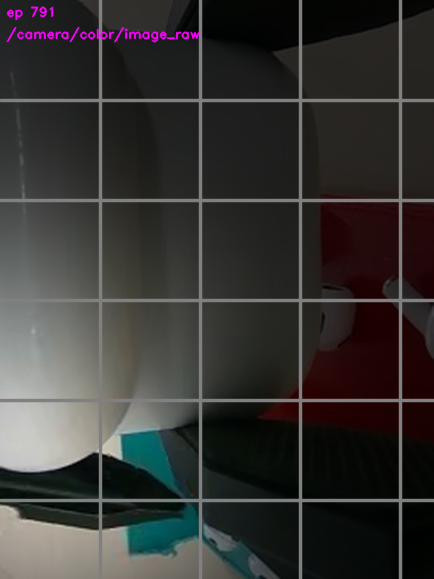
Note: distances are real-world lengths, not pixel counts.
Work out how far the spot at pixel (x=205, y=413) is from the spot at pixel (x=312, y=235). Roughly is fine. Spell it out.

twenty-seven millimetres

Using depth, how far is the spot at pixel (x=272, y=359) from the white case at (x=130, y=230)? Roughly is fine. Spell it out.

twenty-eight millimetres

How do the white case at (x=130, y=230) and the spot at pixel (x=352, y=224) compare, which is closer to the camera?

the white case at (x=130, y=230)

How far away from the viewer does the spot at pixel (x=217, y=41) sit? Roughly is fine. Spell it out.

eighty-eight millimetres

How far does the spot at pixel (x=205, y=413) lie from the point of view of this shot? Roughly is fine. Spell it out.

ninety-one millimetres

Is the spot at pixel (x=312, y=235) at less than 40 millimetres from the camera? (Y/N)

N

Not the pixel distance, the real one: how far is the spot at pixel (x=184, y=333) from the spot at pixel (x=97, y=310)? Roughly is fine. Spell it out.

fifteen millimetres

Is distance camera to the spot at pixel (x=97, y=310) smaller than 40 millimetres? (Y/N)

N

